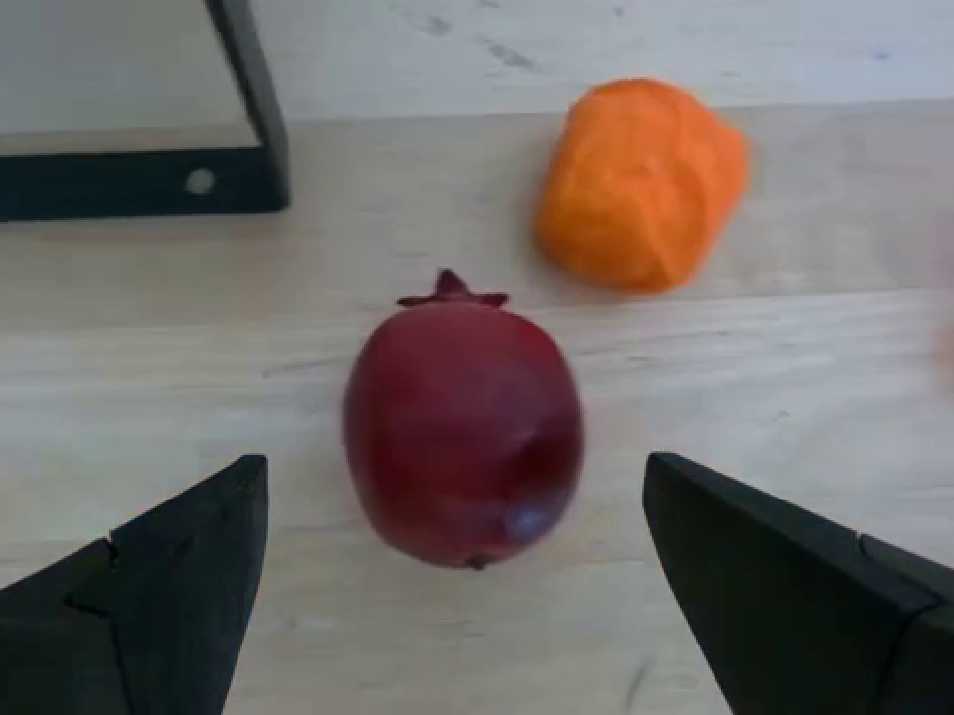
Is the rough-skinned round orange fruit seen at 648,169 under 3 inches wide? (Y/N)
Y
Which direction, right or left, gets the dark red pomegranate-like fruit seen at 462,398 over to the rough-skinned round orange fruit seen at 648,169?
right
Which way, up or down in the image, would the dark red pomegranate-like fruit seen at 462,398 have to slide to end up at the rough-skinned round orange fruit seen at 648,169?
up
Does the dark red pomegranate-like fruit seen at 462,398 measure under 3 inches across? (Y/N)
Y
